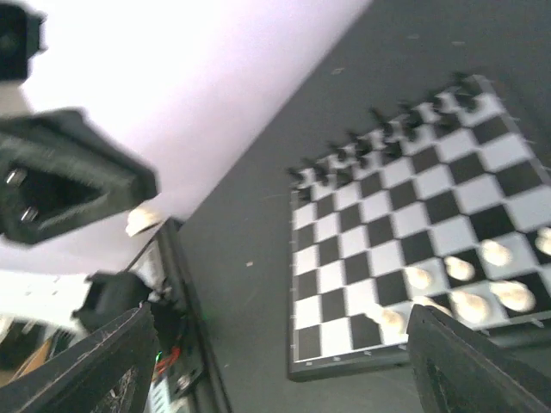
1. Would lining up on the black-and-silver checked chessboard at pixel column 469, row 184 mean heading right? (yes/no)
Yes
2. What forward distance along the gripper's pointing direction separates the fingertips from the black-and-silver checked chessboard?
About 216 mm
